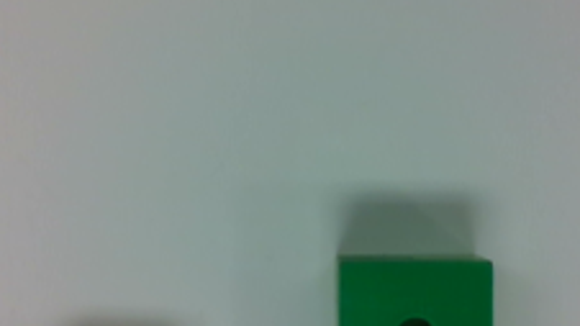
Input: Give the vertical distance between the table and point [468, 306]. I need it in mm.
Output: 28
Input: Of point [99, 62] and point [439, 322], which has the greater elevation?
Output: point [439, 322]
